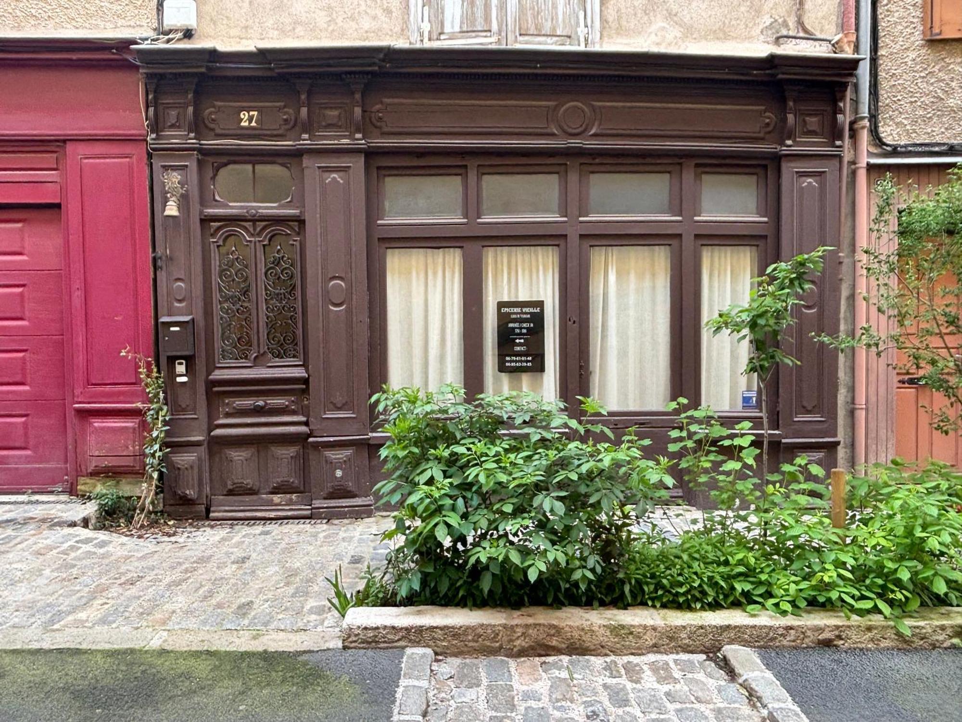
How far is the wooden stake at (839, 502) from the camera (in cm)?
403.9
